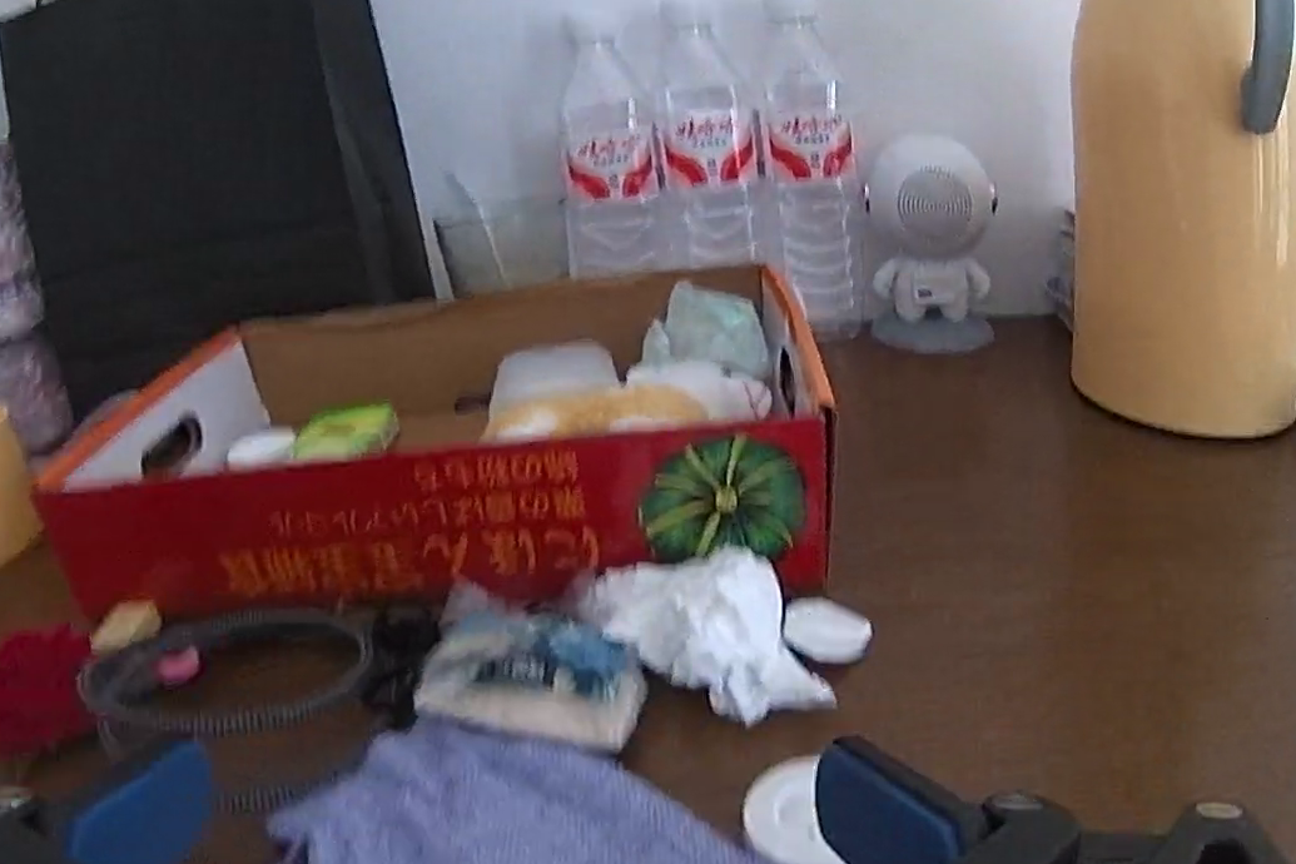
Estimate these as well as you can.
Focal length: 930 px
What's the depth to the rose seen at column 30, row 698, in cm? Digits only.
31.1
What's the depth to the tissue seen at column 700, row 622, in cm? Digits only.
28.0
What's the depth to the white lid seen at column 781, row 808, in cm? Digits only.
23.5
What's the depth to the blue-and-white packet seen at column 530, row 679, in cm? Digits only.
28.1
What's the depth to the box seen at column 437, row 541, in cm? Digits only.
35.0
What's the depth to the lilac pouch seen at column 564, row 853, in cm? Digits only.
24.0
